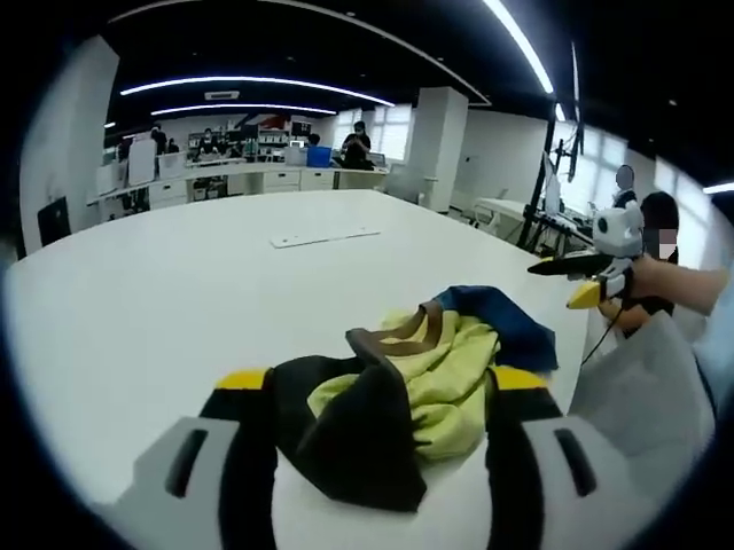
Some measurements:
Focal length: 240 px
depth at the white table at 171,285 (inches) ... 12
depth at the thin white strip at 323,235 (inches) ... 23
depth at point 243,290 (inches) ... 13
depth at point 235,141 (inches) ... 182
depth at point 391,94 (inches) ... 180
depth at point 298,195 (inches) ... 39
